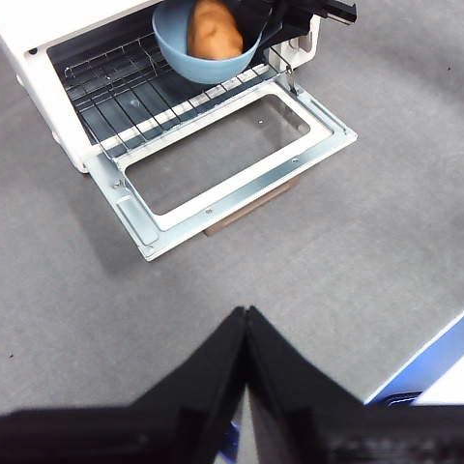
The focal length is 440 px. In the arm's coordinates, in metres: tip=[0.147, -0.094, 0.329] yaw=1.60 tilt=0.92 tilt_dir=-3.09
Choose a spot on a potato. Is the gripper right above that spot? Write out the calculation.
Potato: at (212, 28)
Going straight down, the gripper lands at: (261, 458)
Error right in the image ≈ -0.040 m
Error up in the image ≈ 0.402 m
Image right, in the arm's axes = (cos(yaw), sin(yaw)) = (cos(1.60), sin(1.60)) = (-0.029, 1.000)
Image up, in the arm's axes = (-sin(yaw), cos(yaw)) = (-1.000, -0.029)
Move = error right × image right + error up × image up = -0.040 × (-0.029, 1.000) + 0.402 × (-1.000, -0.029) = (-0.401, -0.052) m
New position = tip + move = (0.147, -0.094) + (-0.401, -0.052) = (-0.254, -0.146) m
Distance to move = √((-0.401)² + (-0.052)²) = 0.404 m
Lined up (within 0.02 m)? 0.404 ≥ 0.02, so no
